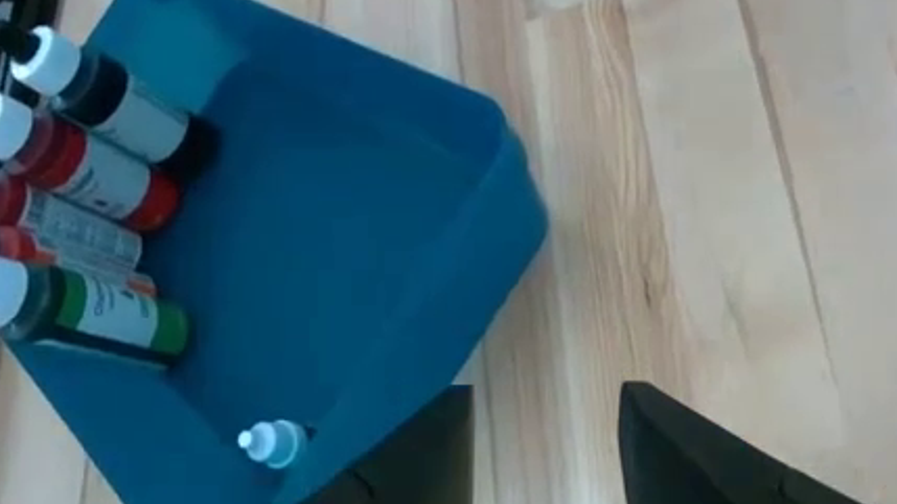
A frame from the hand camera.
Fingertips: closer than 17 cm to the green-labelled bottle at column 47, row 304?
No

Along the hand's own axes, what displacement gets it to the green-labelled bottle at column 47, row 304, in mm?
It's 189 mm to the left, 39 mm down and 157 mm forward in the gripper's frame.

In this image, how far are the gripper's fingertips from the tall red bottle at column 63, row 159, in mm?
301 mm in a straight line.

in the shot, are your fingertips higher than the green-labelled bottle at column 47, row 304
No.

